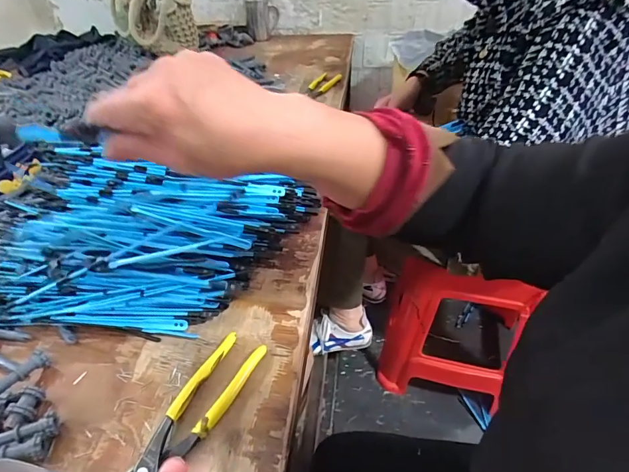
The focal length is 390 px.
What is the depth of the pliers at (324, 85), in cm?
97.7
